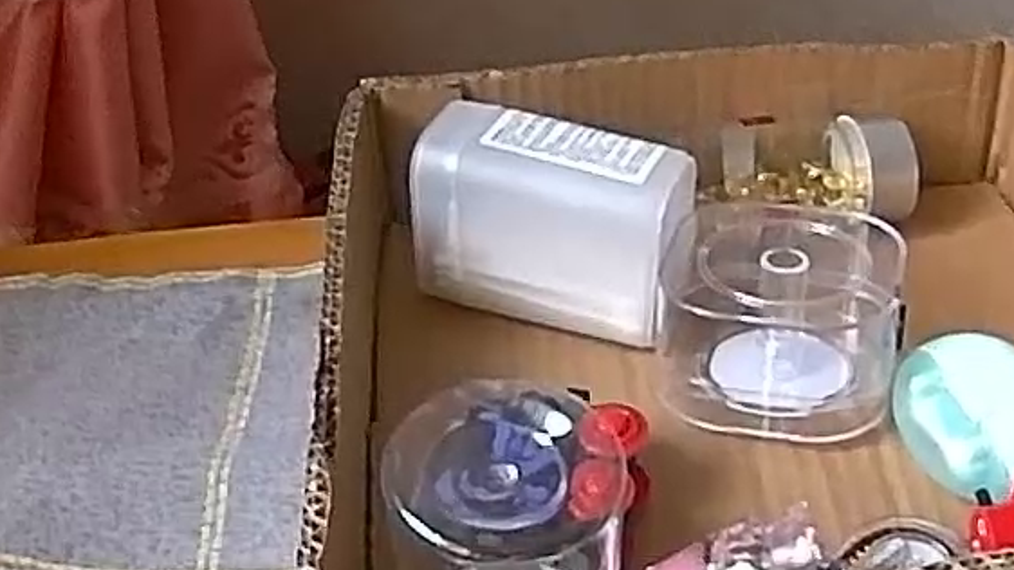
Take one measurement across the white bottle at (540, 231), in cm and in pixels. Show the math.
Actual span ≈ 6.6 cm
Edges: (519, 319), (567, 119)
Span in pixels = √((567 - 519)² + (319 - 119)²) = 206 px
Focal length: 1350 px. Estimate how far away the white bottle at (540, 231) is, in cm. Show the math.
Depth = focal length × actual span / span in pixels = 1350 × 6.6 / 206 = 43.3 cm
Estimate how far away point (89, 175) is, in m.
0.754
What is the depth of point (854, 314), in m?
0.382
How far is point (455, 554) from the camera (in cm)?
33.9
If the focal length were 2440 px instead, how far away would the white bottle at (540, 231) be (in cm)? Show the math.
Depth = focal length × actual span / span in pixels = 2440 × 6.6 / 206 = 78.2 cm
